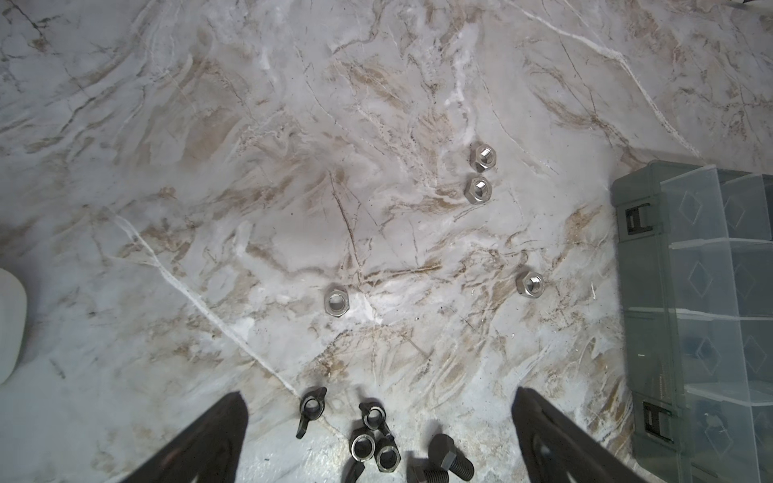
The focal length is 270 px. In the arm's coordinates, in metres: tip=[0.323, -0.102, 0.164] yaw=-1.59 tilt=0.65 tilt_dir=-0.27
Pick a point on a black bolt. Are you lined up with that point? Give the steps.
Black bolt: at (444, 455)
Going straight down, the gripper lands at: (347, 344)
Offset right in the image ~ 0.081 m
Offset up in the image ~ -0.083 m
Image right, in the arm's axes = (cos(yaw), sin(yaw)) = (cos(-1.59), sin(-1.59)) = (-0.019, -1.000)
Image up, in the arm's axes = (-sin(yaw), cos(yaw)) = (1.000, -0.019)
Move = offset right * image right + offset up * image up = 0.081 * (-0.019, -1.000) + (-0.083) * (1.000, -0.019) = (-0.085, -0.079) m
Target = tip + move = (0.323, -0.102) + (-0.085, -0.079) = (0.238, -0.181) m
Distance to move = sqrt((-0.085)**2 + (-0.079)**2) = 0.116 m
Lined up (within 0.02 m)? 0.116 >= 0.02, so no
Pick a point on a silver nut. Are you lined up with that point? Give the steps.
Silver nut: at (479, 186)
Going straight down, the gripper lands at: (347, 344)
Offset right in the image ~ 0.136 m
Offset up in the image ~ 0.147 m
Image right, in the arm's axes = (cos(yaw), sin(yaw)) = (cos(-1.59), sin(-1.59)) = (-0.019, -1.000)
Image up, in the arm's axes = (-sin(yaw), cos(yaw)) = (1.000, -0.019)
Move = offset right * image right + offset up * image up = 0.136 * (-0.019, -1.000) + 0.147 * (1.000, -0.019) = (0.144, -0.139) m
Target = tip + move = (0.323, -0.102) + (0.144, -0.139) = (0.467, -0.241) m
Distance to move = sqrt(0.144**2 + (-0.139)**2) = 0.200 m
Lined up (within 0.02 m)? 0.200 >= 0.02, so no
